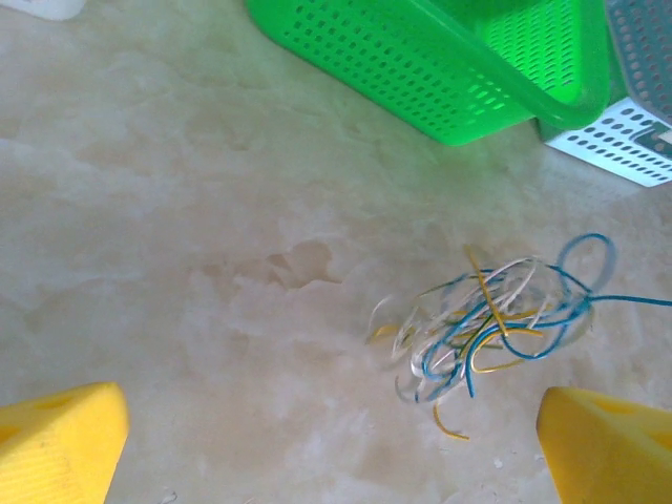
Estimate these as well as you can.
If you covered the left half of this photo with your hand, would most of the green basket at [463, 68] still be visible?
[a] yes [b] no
[a]
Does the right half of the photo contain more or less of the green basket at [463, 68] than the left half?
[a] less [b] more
[b]
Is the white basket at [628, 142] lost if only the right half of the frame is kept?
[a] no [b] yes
[a]
